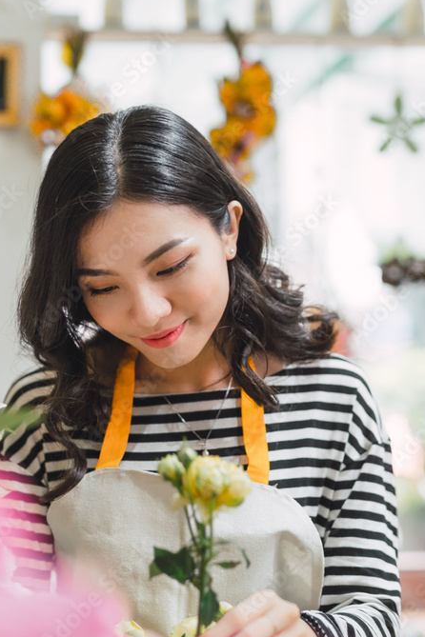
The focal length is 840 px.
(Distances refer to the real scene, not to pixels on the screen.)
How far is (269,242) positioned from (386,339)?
5.83 feet

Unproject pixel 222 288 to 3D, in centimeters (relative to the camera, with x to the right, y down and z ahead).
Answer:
(1, -4, 108)

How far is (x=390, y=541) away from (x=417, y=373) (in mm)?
1905

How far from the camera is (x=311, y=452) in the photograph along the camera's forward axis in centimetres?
117

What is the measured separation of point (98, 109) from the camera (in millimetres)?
2357

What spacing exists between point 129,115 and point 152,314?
297 mm

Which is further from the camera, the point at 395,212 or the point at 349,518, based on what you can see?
the point at 395,212

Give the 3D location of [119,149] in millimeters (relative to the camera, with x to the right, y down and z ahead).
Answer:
(-118, -214, 1061)

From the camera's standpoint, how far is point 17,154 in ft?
8.42

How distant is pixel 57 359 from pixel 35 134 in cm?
141

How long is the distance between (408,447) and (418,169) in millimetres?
950

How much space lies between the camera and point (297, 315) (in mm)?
1258

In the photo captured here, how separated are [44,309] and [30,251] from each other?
0.34ft

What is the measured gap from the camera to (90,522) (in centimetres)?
111

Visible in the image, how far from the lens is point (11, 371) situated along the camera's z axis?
2.55 meters

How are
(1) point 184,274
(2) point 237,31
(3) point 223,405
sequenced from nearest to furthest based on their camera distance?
(1) point 184,274
(3) point 223,405
(2) point 237,31

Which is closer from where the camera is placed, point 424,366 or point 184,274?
point 184,274

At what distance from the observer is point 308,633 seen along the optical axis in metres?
0.84

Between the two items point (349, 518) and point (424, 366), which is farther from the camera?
point (424, 366)

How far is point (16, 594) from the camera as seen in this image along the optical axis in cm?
24

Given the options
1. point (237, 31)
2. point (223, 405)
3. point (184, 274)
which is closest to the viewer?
point (184, 274)

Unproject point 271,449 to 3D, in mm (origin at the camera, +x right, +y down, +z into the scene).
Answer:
(80, 180, 1175)

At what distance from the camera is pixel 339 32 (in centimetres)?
267
